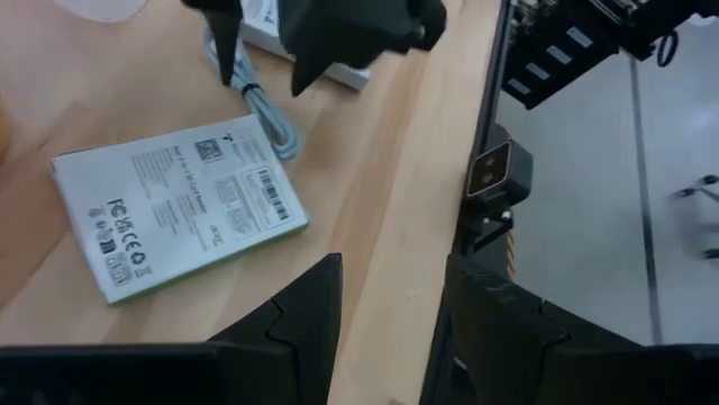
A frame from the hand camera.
Q: please estimate depth for the point at (240, 82)
Report lengths in mm.
A: About 271 mm
Q: At what distance from the camera does the point at (329, 25) appear? Report lengths in mm.
A: About 170 mm
Q: Distance from the point at (17, 136) to the point at (461, 100)? Report lengths in mm.
A: About 344 mm
Q: Distance between the point at (240, 82) and the point at (501, 55) please
Report lengths in mm.
A: About 303 mm
Q: Assess if the point at (461, 100) is at a larger distance from the camera than the point at (134, 101). Return a boolean.
A: True
Q: Looking at this photo, is the point at (24, 325) or the point at (501, 55) farther from where the picture was taken?
A: The point at (501, 55)
Q: is the camera less than 170 mm away from the point at (17, 136)
Return a boolean.
A: False
